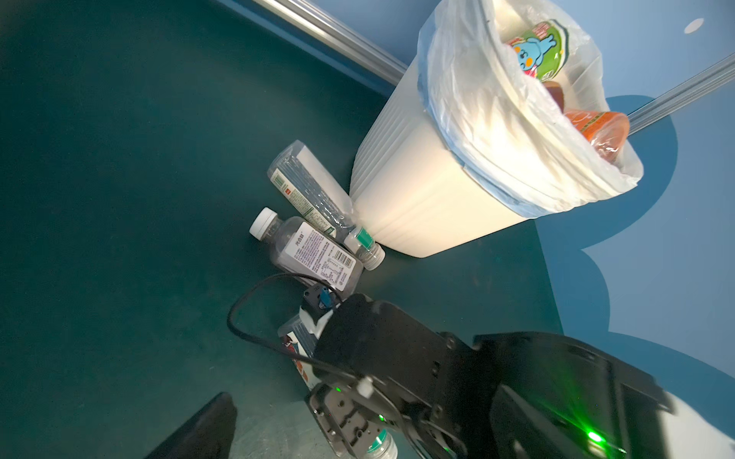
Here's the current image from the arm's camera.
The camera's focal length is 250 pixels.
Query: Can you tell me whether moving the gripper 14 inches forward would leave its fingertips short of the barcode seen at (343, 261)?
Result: Nope
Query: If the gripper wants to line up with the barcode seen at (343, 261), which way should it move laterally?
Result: Left
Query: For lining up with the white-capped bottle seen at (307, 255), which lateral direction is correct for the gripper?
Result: Left
